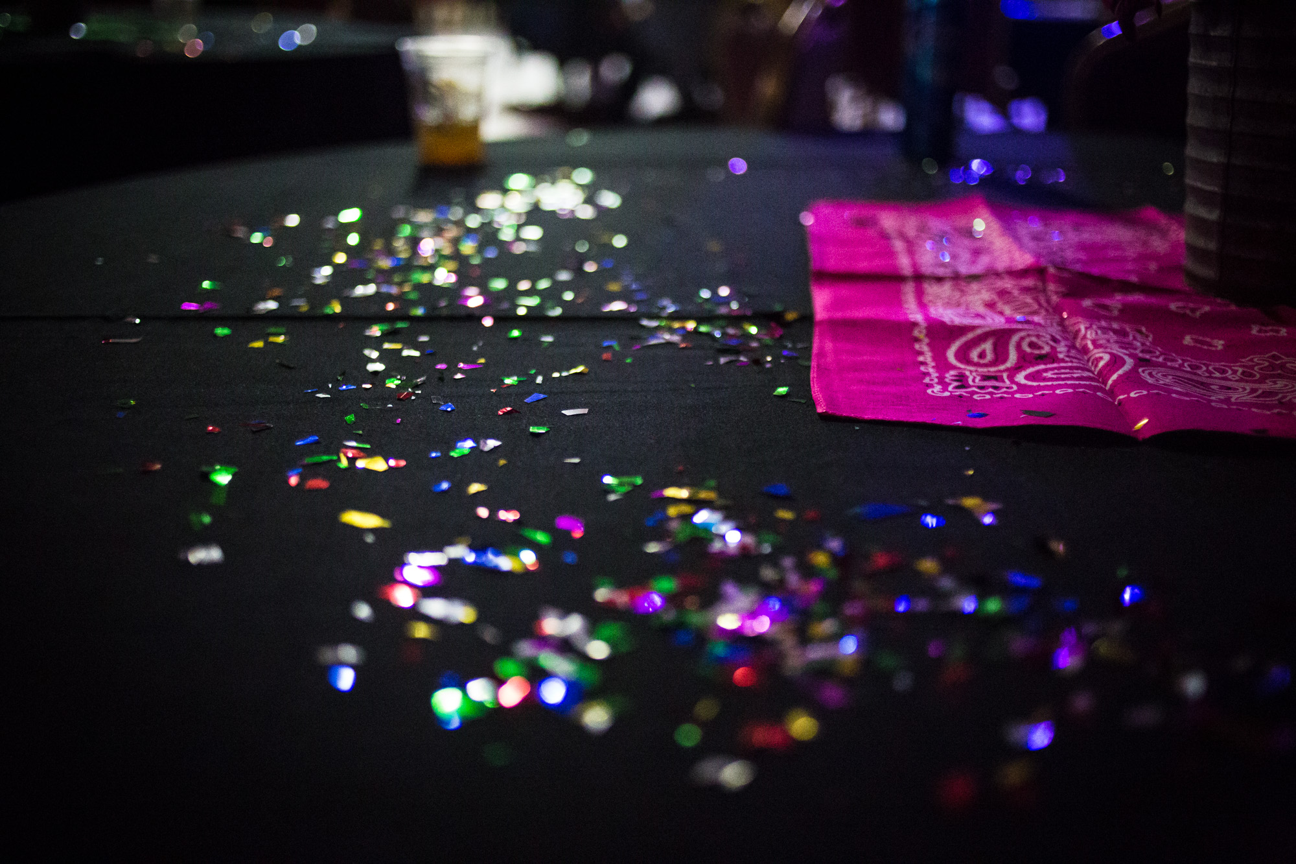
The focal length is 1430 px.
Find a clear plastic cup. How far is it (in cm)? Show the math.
Pixel: (447, 96)
Endpoints: (442, 37), (452, 166)
Size in pixels = √((452 - 442)² + (166 - 37)²) = 129 px
Physical size ≈ 9.8 cm
Distance from the camera = focal length · physical size / size in pixels = 1430 · 9.8 / 129 = 108.6 cm
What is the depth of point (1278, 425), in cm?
63.1
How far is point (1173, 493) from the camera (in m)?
0.603
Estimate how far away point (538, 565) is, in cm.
57.5
